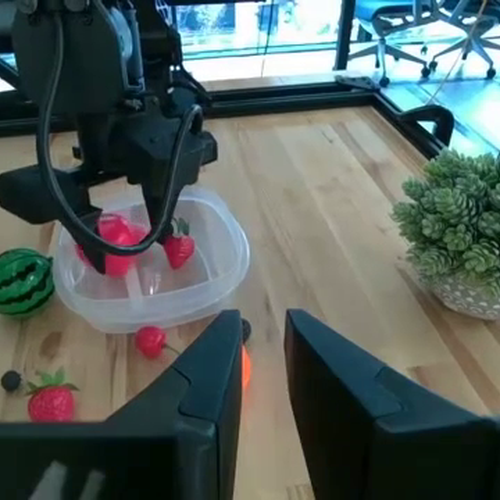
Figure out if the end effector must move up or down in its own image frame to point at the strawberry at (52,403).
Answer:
down
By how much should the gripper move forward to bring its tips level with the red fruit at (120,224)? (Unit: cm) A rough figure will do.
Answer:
29
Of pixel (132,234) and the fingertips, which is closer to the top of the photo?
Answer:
pixel (132,234)
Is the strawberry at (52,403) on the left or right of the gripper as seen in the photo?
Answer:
left
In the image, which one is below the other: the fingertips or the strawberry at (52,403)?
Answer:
the strawberry at (52,403)
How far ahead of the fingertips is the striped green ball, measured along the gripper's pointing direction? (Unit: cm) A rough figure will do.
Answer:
26
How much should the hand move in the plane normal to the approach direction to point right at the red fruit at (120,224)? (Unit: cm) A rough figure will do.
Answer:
11 left / 6 down
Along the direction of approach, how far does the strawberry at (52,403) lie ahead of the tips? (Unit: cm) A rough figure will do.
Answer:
16
